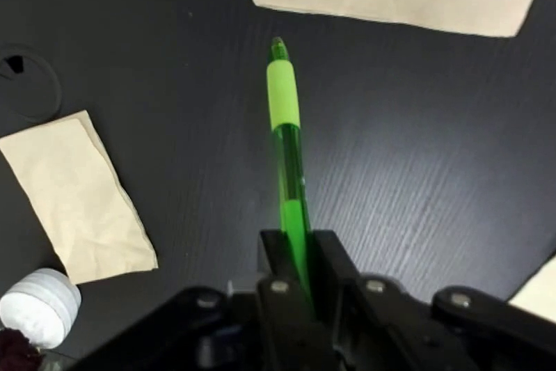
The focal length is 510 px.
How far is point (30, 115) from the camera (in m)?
0.456
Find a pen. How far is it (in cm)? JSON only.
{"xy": [280, 72], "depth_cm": 18.9}
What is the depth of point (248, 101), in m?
0.388
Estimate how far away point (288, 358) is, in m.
0.093
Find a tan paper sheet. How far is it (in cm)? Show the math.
Pixel: (55, 152)
Endpoints: (40, 125), (115, 275)
Span in the image = sqrt((115 - 40)**2 + (275 - 125)**2) = 168 px
Physical span ~ 16.5 cm
Depth = focal length * physical span / span in the image = 510 * 16.5 / 168 = 50.1 cm
